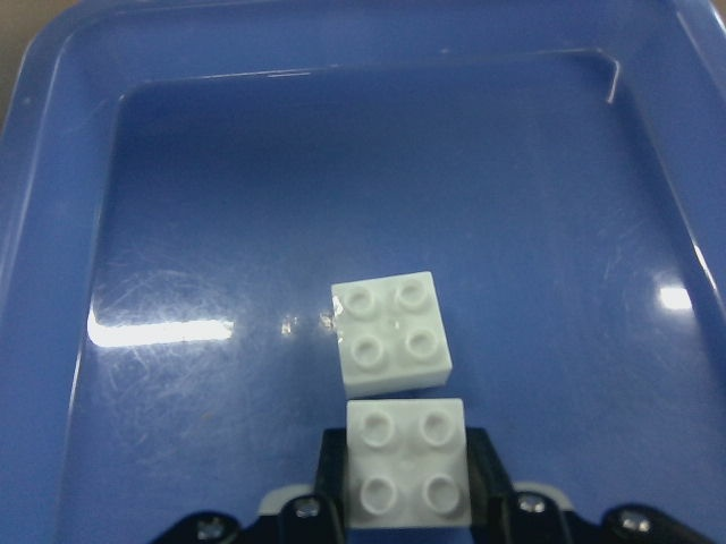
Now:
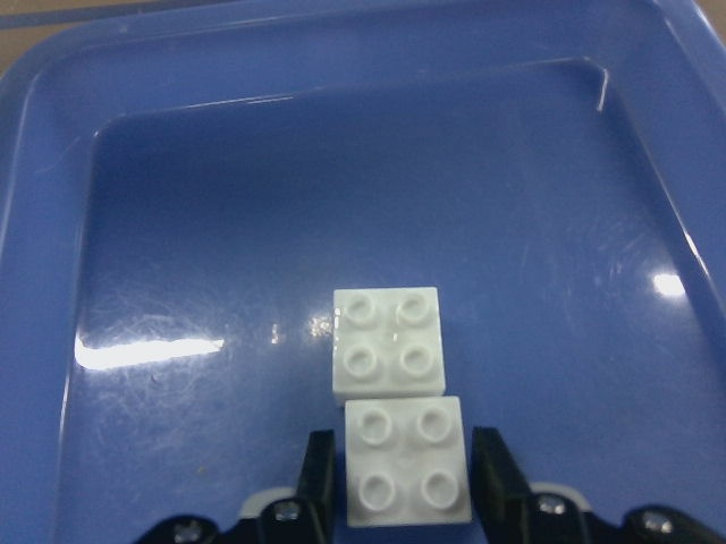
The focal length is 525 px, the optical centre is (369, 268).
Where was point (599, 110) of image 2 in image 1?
[609, 102]
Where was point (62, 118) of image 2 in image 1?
[91, 81]
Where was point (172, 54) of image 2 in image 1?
[199, 25]
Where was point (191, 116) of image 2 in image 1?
[213, 86]
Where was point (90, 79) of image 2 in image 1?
[119, 45]
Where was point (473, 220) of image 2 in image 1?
[479, 198]
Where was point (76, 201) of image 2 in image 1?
[100, 160]
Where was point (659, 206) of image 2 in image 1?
[662, 194]
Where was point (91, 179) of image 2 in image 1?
[114, 141]
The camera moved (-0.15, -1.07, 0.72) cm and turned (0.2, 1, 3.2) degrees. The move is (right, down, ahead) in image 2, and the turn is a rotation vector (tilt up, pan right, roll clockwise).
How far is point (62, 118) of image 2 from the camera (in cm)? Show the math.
In image 1: (91, 81)
Lens distortion: small
Without the rotation = (91, 81) rotated by (-0.2, -1, -3.2) degrees = (69, 97)
Shift in y = 97 - 118 = -21 px
Pixels from centre = 97 - 268 = -171 px
Depth = (focal length * move down - pixels from centre * move ahead) / shift = (525 * (-1.07) - (-171) * 0.72) / (-21) = (-561.75 - (-123.12)) / (-21) = -438.63 / (-21) = 20.9 cm
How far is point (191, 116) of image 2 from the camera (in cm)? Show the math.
In image 1: (213, 86)
Lens distortion: small
Without the rotation = (213, 86) rotated by (-0.2, -1, -3.2) degrees = (193, 96)
Shift in y = 96 - 116 = -20 px
Pixels from centre = 96 - 268 = -172 px
Depth = (focal length * move down - pixels from centre * move ahead) / shift = (525 * (-1.07) - (-172) * 0.72) / (-20) = (-561.75 - (-123.84)) / (-20) = -437.91 / (-20) = 21.9 cm
